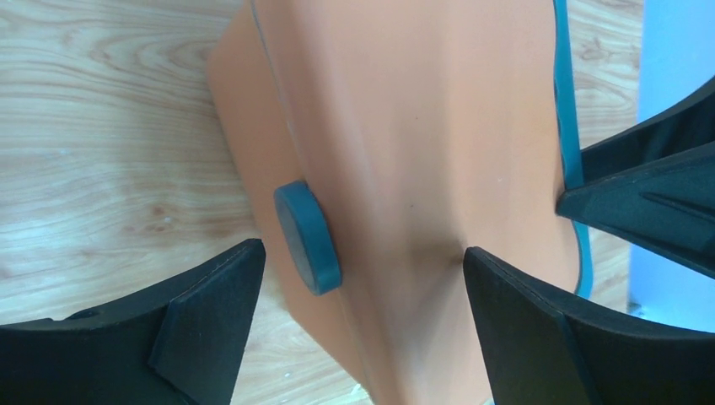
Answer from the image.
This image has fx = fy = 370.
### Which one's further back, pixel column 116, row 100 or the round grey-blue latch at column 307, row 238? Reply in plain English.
It's pixel column 116, row 100.

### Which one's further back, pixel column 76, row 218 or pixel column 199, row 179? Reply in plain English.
It's pixel column 199, row 179.

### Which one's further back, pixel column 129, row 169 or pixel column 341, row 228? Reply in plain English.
It's pixel column 129, row 169.

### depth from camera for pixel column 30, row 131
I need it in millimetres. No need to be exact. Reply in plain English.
Its depth is about 190 mm.

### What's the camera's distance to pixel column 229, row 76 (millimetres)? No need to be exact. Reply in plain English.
I'd estimate 190 mm.

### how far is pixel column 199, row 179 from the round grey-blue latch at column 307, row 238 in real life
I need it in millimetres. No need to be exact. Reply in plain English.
Looks like 138 mm.

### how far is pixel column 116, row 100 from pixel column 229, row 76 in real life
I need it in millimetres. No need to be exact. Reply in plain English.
About 75 mm apart.

